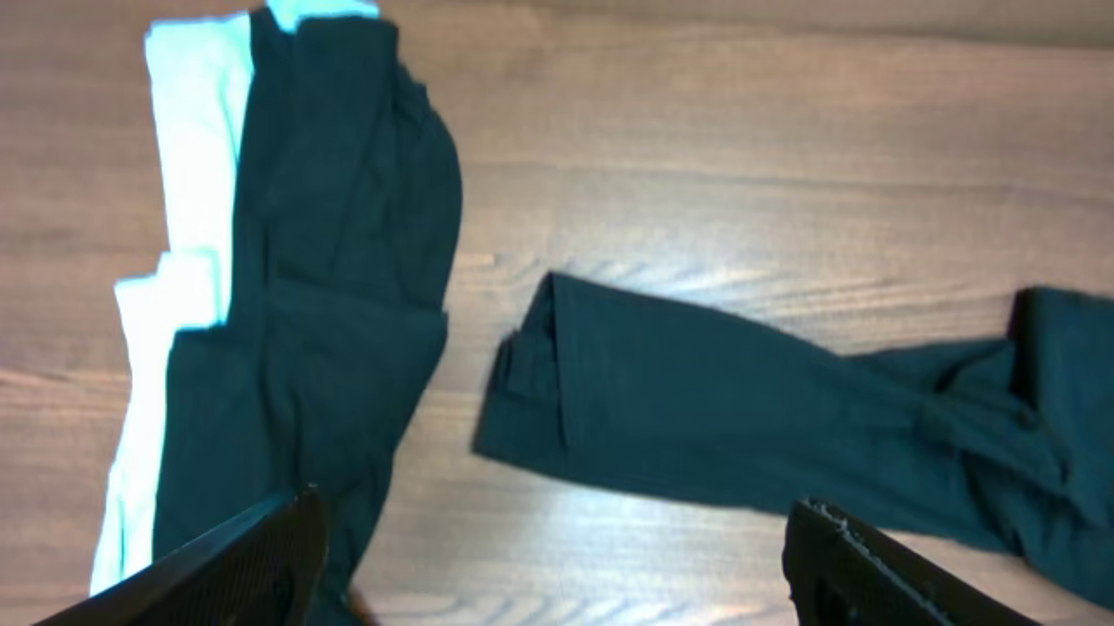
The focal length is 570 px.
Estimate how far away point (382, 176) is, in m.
0.48
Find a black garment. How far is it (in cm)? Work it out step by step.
Location: (296, 383)
Edges: (233, 295), (443, 345)
Apparent size = √((443 − 233)² + (345 − 295)²) = 216 px
Actual size ≈ 17.3 cm
Distance = focal length × actual size / apparent size = 570 × 17.3 / 216 = 45.7 cm
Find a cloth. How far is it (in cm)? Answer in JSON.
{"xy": [176, 298], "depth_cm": 46.0}
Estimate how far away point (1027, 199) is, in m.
0.54
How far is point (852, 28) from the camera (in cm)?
56.3
